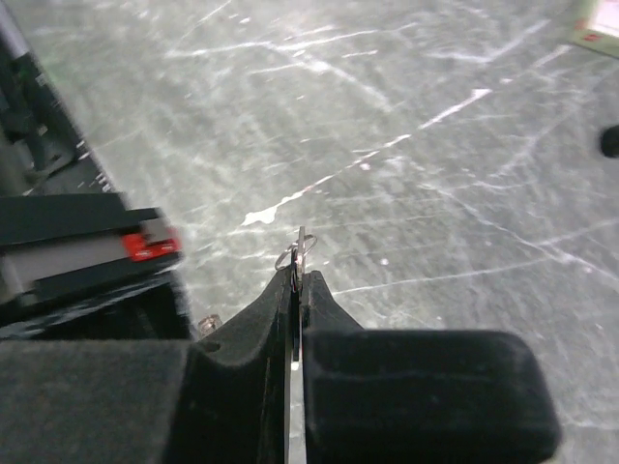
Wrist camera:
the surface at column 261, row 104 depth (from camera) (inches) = 16.4
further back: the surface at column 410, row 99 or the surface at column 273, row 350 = surface at column 410, row 99
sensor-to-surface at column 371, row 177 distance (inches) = 17.2
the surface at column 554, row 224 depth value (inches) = 18.4
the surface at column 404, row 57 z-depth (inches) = 17.0
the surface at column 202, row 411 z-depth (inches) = 1.3
